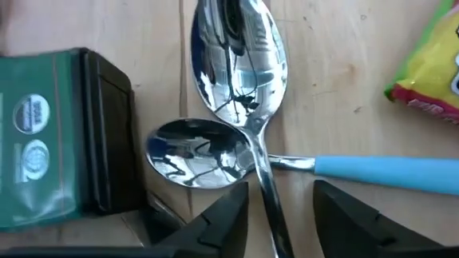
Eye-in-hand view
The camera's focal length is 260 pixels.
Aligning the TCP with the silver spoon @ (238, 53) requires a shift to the left.
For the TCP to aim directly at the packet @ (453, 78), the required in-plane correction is 61 millimetres to the right and 47 millimetres up.
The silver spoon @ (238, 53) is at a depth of 107 millimetres.
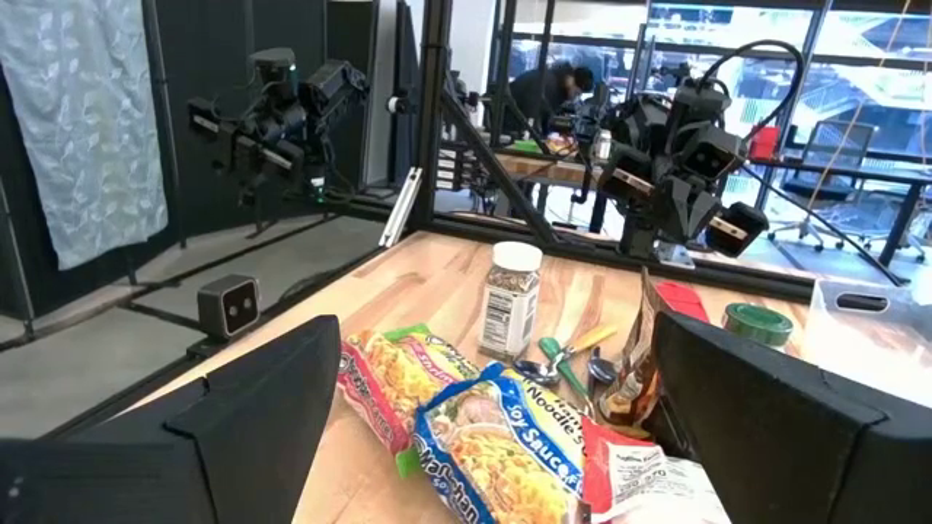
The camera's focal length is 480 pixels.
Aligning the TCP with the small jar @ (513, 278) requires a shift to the right.
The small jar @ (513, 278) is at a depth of 423 millimetres.
